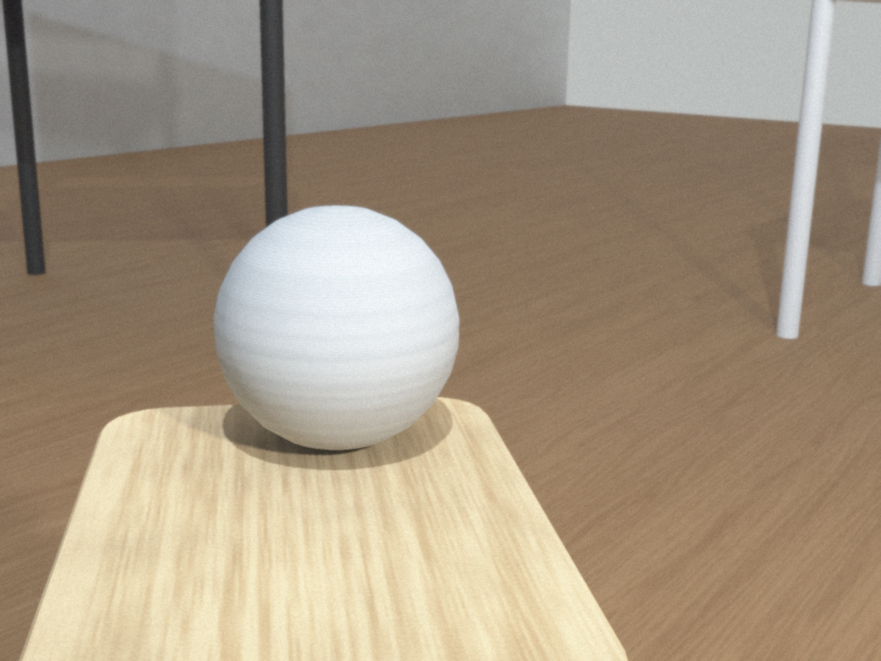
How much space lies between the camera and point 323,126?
380.4cm

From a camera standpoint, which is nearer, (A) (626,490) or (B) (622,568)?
(B) (622,568)

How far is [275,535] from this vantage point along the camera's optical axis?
0.253m

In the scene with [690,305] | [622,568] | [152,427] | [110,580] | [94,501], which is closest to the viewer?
[110,580]

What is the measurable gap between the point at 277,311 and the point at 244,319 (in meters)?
0.011

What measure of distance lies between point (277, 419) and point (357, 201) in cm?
216.8

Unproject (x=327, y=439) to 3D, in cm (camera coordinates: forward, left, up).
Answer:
(28.3, 2.9, -2.8)

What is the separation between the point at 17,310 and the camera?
1.515 m

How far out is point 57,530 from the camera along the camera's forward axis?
0.882 metres

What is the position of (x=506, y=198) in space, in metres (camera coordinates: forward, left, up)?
(2.493, -0.152, 0.301)

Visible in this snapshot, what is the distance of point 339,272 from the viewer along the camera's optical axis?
269mm

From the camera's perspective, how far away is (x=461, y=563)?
0.242 meters

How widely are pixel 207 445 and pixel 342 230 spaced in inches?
2.96

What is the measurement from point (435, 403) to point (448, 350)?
0.056 metres

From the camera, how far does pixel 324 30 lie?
372.1 centimetres

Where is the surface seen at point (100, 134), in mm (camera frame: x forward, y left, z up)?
(3083, 959, 555)

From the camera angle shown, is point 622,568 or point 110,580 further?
point 622,568

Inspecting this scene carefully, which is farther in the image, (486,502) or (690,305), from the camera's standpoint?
(690,305)

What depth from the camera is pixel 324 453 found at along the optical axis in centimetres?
30.0

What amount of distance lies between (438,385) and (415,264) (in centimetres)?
3.3

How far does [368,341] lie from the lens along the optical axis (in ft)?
0.880

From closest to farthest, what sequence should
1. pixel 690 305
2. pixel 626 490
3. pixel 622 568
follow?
1. pixel 622 568
2. pixel 626 490
3. pixel 690 305

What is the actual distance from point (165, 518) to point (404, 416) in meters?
0.065
